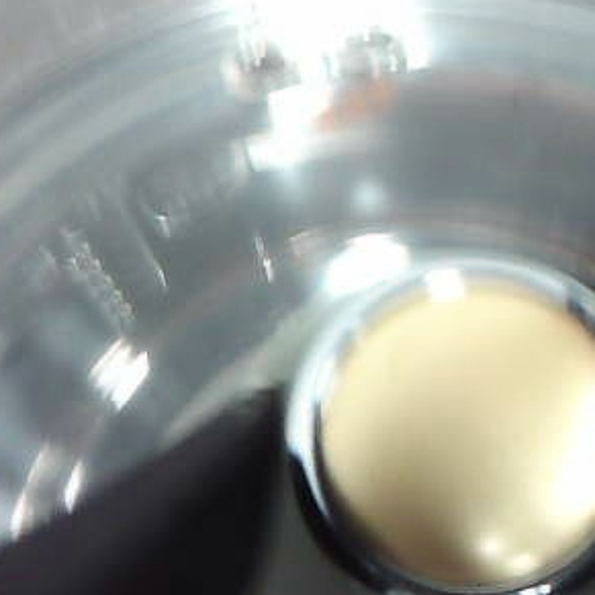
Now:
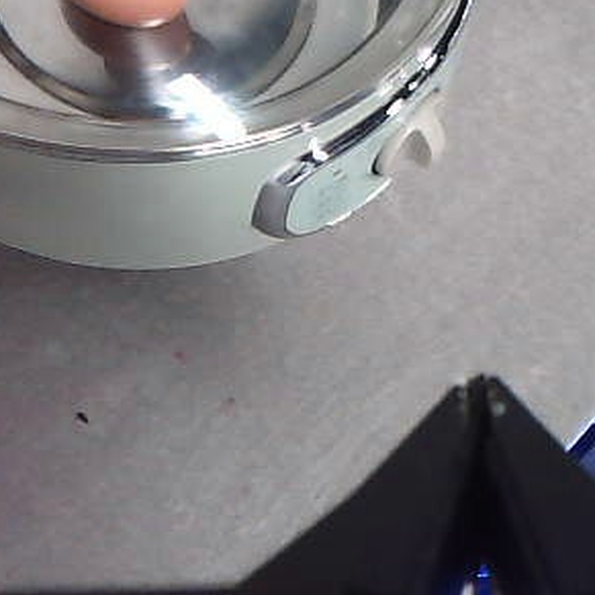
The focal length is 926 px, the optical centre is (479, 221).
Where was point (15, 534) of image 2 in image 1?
out of view
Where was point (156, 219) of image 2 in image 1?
out of view
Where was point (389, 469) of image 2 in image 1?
on the gripper
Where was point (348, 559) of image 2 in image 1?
on the gripper
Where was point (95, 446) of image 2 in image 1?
out of view
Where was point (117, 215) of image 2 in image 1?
out of view
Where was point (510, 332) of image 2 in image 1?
out of view
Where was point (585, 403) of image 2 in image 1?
out of view
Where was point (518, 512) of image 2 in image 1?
on the gripper
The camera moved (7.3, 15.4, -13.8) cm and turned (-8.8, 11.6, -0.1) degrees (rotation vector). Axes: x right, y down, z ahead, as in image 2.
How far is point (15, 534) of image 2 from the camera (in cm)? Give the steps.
In image 1: out of view, so can't triangulate
Estimated depth ≈ 35.6 cm
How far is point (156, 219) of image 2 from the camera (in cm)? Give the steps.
In image 1: out of view, so can't triangulate
Estimated depth ≈ 31.8 cm
